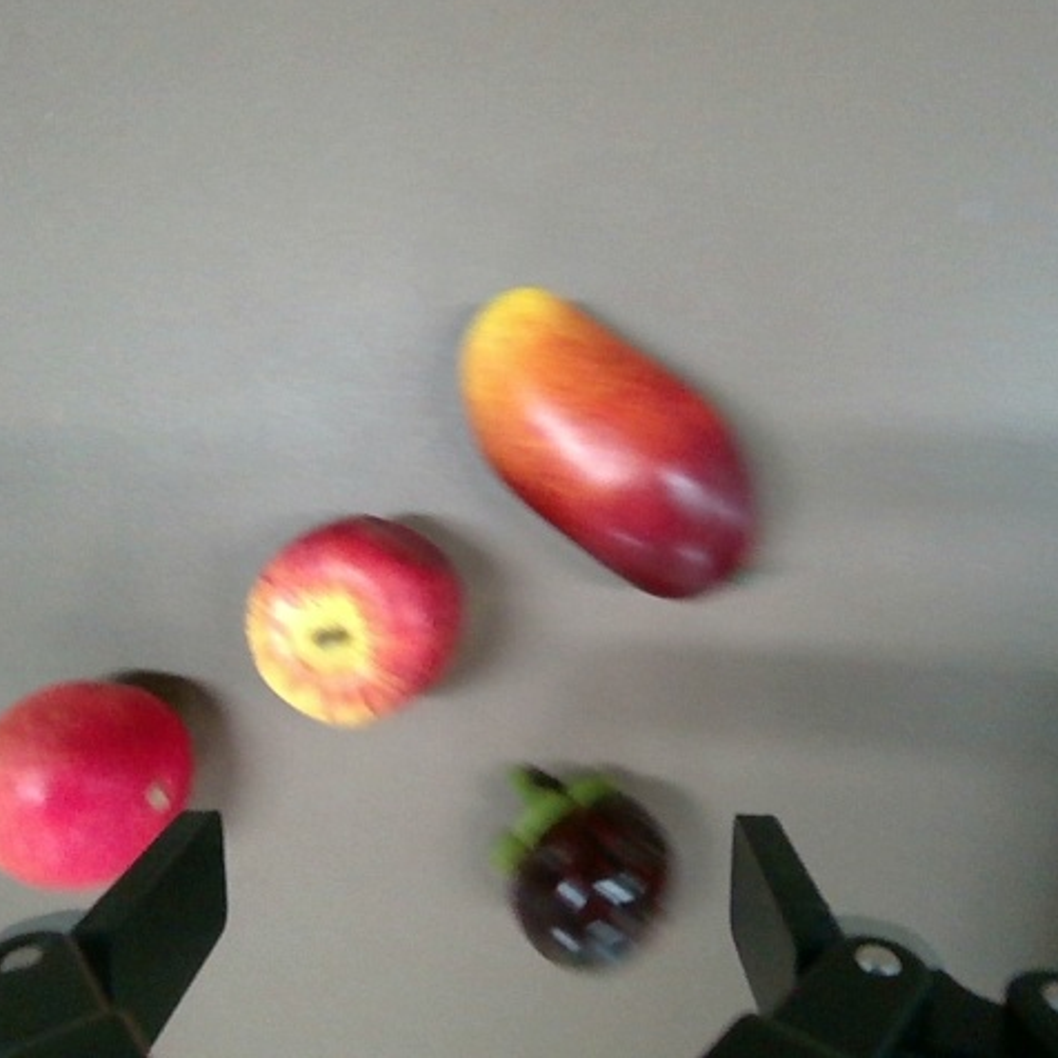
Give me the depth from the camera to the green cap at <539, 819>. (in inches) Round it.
12 in.
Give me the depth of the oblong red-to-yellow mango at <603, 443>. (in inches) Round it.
10 in.
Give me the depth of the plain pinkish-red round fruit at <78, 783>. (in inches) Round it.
12 in.
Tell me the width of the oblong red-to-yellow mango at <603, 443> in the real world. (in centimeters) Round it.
6 cm.
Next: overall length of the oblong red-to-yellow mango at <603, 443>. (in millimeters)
118 mm.
